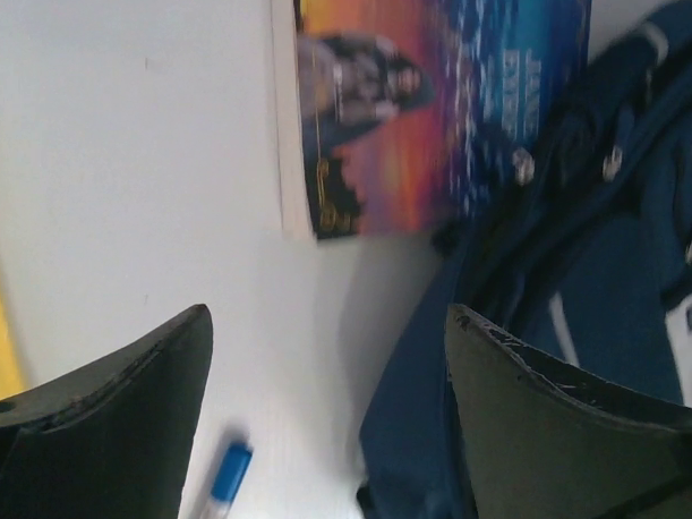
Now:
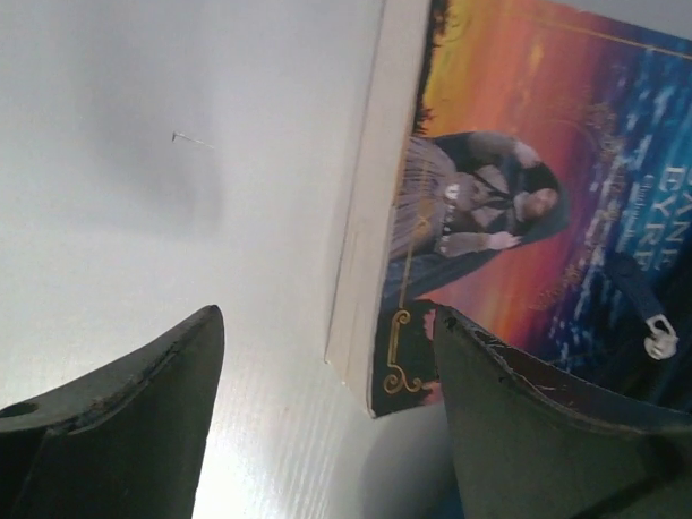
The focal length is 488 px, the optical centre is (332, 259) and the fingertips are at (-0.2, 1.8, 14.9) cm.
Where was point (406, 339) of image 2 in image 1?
[330, 186]
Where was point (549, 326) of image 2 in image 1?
[448, 181]
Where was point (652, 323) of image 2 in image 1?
[515, 154]
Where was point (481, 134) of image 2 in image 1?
[348, 32]
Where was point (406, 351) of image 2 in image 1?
[332, 195]
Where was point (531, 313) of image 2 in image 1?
[429, 170]
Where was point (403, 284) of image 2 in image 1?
[317, 138]
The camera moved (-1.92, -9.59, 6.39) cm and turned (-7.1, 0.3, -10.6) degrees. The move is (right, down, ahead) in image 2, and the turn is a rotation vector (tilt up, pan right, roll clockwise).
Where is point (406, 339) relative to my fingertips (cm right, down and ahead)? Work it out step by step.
Same point in image 1: (330, 186)
Lens distortion: small
Corrected for the turn = (330, 186) rotated by (7.1, -0.3, 10.6) degrees = (347, 124)
Shift in y = 124 − 339 = -215 px
Pixels from centre = 124 − 259 = -135 px
Depth = (focal length × move down − pixels from centre × move ahead) ÷ shift = (488 × (-9.59) − (-135) × 6.39) ÷ (-215) = (-4679.92 − (-862.65)) ÷ (-215) = -3817.27 ÷ (-215) = 17.8 cm
Right of the camera = (x − centre x) × depth ÷ focal length = (406 − 332) × 17.8 ÷ 488 = 2.7 cm
Down from the camera = (y − centre y) × depth ÷ focal length = (339 − 259) × 17.8 ÷ 488 = 2.9 cm
Offset = (right, down, depth) − fingertips = (2.7, 2.9, 17.8) − (-0.2, 1.8, 14.9) = (2.9, 1.1, 2.9) cm
Is that point where the fingertips would close? no
